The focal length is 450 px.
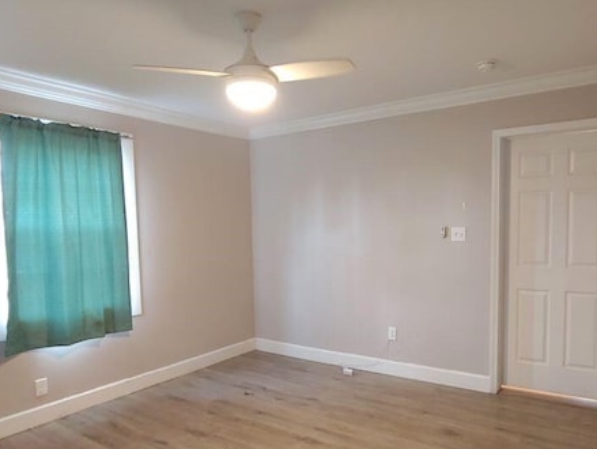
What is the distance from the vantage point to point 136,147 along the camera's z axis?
406cm

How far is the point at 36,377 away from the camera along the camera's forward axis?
11.0ft

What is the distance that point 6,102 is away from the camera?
3.31m

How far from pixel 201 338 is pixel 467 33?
3556 mm

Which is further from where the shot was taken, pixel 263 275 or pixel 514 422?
pixel 263 275

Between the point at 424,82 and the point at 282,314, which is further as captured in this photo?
the point at 282,314

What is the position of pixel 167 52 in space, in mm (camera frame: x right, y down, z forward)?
(-780, -1034, 2865)

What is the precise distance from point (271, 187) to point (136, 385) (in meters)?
2.36

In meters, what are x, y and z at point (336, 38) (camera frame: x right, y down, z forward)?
(0.23, -1.05, 2.62)

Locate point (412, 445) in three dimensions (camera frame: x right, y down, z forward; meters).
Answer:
(0.74, 1.43, 2.75)

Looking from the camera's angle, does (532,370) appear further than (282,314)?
No

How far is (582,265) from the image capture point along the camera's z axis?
128 inches

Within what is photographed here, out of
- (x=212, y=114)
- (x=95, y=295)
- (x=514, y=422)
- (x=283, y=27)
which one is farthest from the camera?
(x=212, y=114)

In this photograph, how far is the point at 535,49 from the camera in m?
2.73

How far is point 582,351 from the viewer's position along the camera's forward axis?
3256 millimetres

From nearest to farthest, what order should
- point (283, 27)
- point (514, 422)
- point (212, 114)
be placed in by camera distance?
point (283, 27) → point (514, 422) → point (212, 114)

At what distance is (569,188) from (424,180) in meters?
1.13

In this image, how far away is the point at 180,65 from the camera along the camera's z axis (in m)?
3.09

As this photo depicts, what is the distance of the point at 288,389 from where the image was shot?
3816 millimetres

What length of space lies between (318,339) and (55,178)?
2760 millimetres

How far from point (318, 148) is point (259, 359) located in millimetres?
2289

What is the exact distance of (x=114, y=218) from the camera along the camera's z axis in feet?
12.4

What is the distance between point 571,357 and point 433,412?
1204mm
